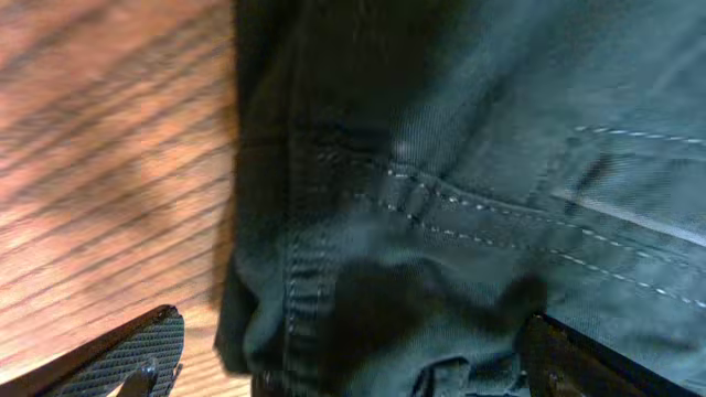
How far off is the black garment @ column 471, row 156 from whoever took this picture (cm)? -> ~9.9 cm
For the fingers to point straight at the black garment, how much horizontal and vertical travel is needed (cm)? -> right by 3.3 cm, up by 3.9 cm
